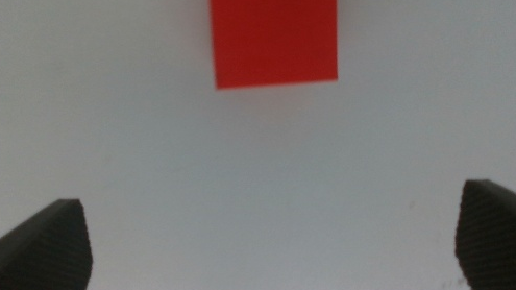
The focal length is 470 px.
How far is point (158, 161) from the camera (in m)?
0.24
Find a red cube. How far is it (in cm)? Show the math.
Pixel: (272, 18)
Edges: (210, 23), (337, 16)
Span in the image = √((337 - 210)² + (23 - 16)²) = 127 px
Actual span ≈ 4.9 cm
Distance from the camera = focal length × actual span / span in the image = 470 × 4.9 / 127 = 18.1 cm
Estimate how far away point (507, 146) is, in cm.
25.2
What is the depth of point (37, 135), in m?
0.23
